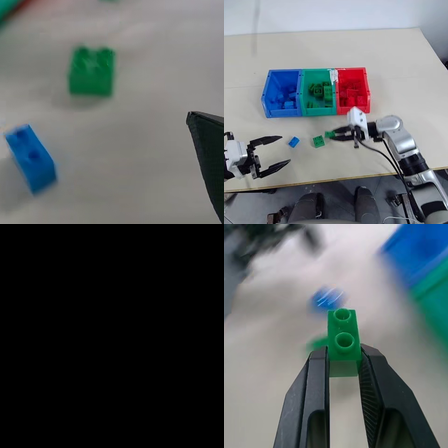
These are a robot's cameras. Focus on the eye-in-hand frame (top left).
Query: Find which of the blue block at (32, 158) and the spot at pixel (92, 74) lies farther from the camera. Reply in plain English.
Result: The spot at pixel (92, 74).
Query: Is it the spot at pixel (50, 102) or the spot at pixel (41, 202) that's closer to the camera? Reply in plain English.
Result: The spot at pixel (41, 202), I think.
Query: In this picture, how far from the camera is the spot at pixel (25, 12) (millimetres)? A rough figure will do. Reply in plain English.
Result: The depth is 280 mm.
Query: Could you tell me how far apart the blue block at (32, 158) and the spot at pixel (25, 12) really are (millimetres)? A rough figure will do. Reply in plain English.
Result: ~193 mm
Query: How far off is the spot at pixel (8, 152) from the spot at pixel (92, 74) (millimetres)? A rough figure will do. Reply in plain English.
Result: It comes to 77 mm.
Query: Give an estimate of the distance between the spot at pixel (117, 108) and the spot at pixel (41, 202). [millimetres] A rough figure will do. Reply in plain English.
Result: ~83 mm
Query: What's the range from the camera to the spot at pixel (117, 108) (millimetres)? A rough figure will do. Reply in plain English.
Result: Roughly 198 mm.
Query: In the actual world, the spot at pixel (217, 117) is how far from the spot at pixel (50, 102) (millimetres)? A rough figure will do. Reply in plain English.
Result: Around 129 mm, point to point.
